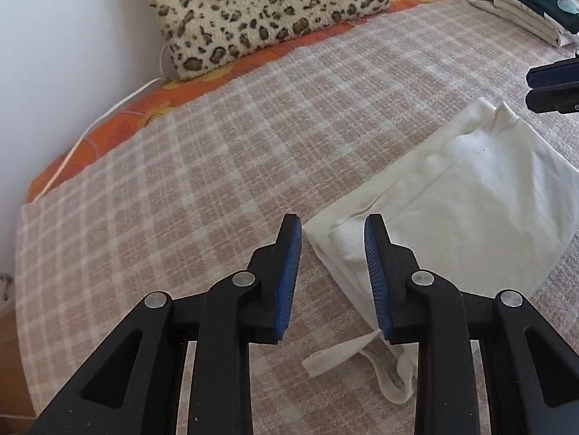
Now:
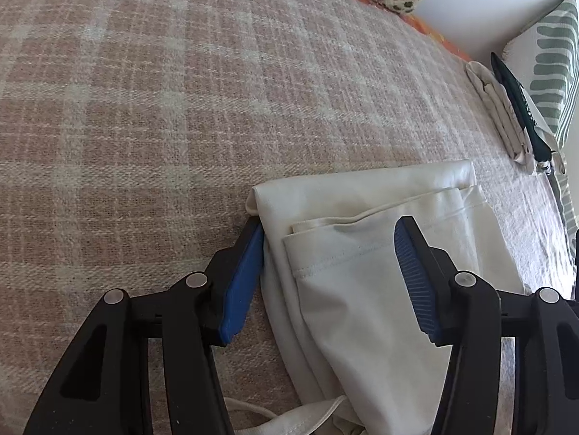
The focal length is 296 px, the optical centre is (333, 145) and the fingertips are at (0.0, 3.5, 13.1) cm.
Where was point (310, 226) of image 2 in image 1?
[338, 224]
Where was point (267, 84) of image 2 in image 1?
[297, 160]
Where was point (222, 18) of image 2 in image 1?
[251, 138]
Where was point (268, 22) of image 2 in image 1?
[280, 117]
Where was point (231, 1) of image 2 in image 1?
[250, 121]
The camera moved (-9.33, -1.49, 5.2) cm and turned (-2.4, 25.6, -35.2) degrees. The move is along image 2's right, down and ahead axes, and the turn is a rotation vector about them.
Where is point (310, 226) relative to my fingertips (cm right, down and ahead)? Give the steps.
In image 1: (338, 224)
Lens distortion: small
Without the rotation = (338, 224) rotated by (2.4, -25.6, 35.2) degrees = (156, 165)
Shift in x = 156 - 310 = -154 px
Pixels from centre = 156 - 333 = -177 px
Depth = (focal length × move right - pixels from centre × move ahead) / shift = (296 × (-9.33) - (-177) × 5.2) / (-154) = (-2761.68 - (-920.4)) / (-154) = -1841.28 / (-154) = 12.0 cm
Right of the camera = (x - centre x) × depth / focal length = (310 - 333) × 12.0 / 296 = -0.9 cm
Down from the camera = (y - centre y) × depth / focal length = (226 - 145) × 12.0 / 296 = 3.3 cm
Offset = (right, down, depth) - fingertips = (-0.9, 3.3, 12.0) - (0.0, 3.5, 13.1) = (-0.9, -0.2, -1.1) cm
Between the fingers? yes
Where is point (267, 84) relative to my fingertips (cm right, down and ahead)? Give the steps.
In image 1: (297, 160)
Lens distortion: small
Without the rotation = (297, 160) rotated by (2.4, -25.6, 35.2) degrees = (155, 77)
Shift in x = 155 - 267 = -112 px
Pixels from centre = 155 - 333 = -178 px
Depth = (focal length × move right - pixels from centre × move ahead) / shift = (296 × (-9.33) - (-178) × 5.2) / (-112) = (-2761.68 - (-925.6)) / (-112) = -1836.08 / (-112) = 16.4 cm
Right of the camera ≈ -3.8 cm
Down from the camera ≈ -3.5 cm
Offset = (right, down, depth) - fingertips = (-3.8, -3.5, 16.4) - (0.0, 3.5, 13.1) = (-3.8, -7.0, 3.3) cm
Between the fingers? no
